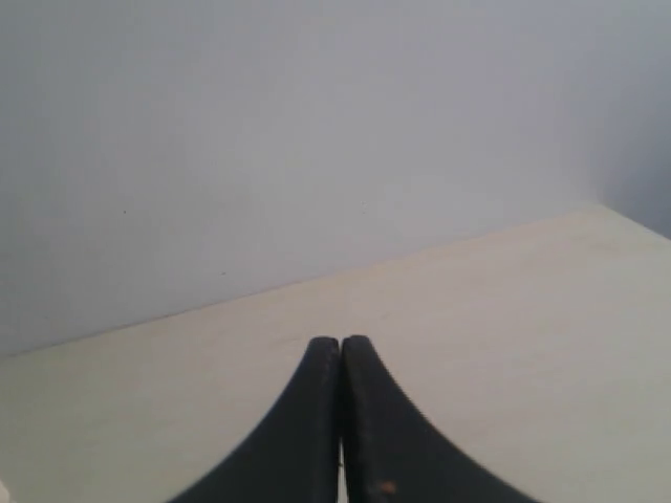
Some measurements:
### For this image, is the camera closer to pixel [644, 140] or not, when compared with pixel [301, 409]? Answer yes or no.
no

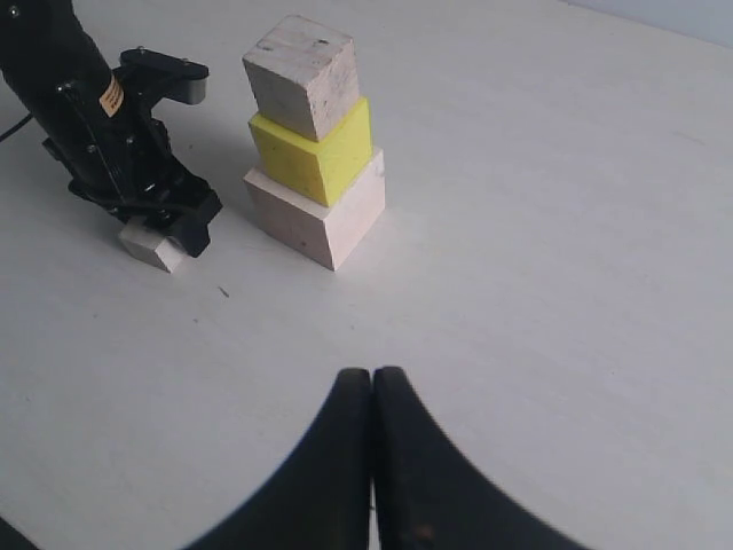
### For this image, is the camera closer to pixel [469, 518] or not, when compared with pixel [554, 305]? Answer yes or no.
yes

